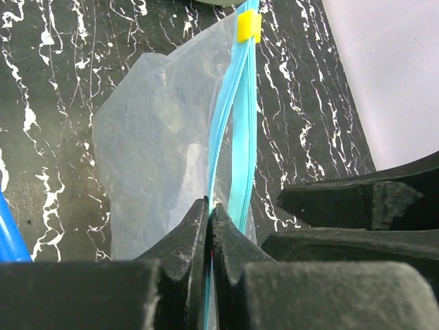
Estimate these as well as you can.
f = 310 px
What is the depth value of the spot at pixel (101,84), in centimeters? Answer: Approximately 40.1 cm.
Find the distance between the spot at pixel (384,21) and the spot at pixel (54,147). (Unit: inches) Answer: Approximately 30.5 in.
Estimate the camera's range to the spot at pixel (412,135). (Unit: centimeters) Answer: Approximately 72.2 cm.
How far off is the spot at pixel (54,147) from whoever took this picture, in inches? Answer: Approximately 13.8 in.
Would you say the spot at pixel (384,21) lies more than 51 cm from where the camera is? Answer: Yes.
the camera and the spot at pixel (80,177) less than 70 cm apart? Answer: Yes.
